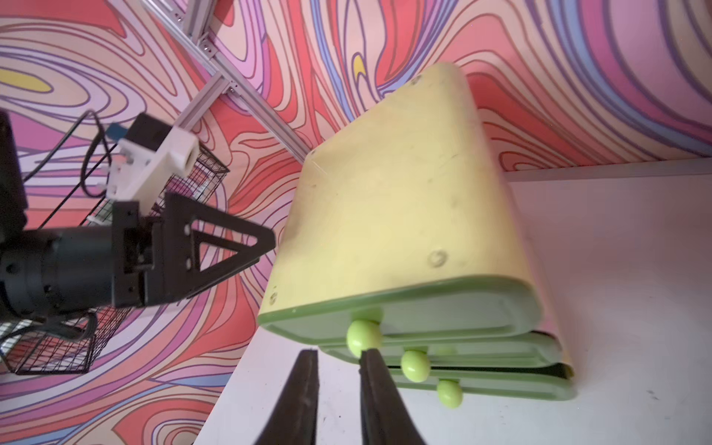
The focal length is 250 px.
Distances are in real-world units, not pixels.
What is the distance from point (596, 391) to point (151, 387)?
2.348ft

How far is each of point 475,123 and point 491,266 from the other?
0.104m

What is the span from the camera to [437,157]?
16.7cm

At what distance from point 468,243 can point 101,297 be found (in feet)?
0.816

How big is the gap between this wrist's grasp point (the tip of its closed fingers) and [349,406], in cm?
31.3

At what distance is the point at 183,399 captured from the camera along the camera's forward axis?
0.553 m

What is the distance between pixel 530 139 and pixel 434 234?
0.316 meters

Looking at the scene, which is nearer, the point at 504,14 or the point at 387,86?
the point at 504,14

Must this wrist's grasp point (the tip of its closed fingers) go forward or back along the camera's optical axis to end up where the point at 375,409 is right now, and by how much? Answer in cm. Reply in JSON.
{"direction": "back", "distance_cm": 2.6}

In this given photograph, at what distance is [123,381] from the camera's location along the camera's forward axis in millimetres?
490

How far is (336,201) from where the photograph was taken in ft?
0.734

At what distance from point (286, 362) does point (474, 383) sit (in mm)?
346

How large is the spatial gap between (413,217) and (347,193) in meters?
0.080

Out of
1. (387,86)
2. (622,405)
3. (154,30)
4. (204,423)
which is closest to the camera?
(622,405)

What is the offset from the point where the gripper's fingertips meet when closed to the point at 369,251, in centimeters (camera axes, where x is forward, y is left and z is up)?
(6.9, -1.5, 3.3)

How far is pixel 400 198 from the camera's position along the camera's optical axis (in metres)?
0.170

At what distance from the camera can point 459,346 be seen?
17.9cm

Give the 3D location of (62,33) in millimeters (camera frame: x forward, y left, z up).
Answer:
(404, 461, 286)

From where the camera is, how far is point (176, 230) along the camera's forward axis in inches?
6.89

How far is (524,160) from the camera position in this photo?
373 mm

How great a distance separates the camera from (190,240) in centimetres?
18.0

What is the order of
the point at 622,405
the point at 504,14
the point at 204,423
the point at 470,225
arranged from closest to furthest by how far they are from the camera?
the point at 470,225
the point at 622,405
the point at 504,14
the point at 204,423

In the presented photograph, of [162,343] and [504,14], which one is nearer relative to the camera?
[504,14]

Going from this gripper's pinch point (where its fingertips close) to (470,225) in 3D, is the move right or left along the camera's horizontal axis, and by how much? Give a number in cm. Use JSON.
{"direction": "right", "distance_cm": 6.3}

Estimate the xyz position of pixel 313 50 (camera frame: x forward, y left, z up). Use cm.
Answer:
(43.1, 5.6, 27.6)

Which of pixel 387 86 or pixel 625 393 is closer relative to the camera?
pixel 625 393

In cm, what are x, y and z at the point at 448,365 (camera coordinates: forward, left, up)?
(22.8, -9.4, -12.2)
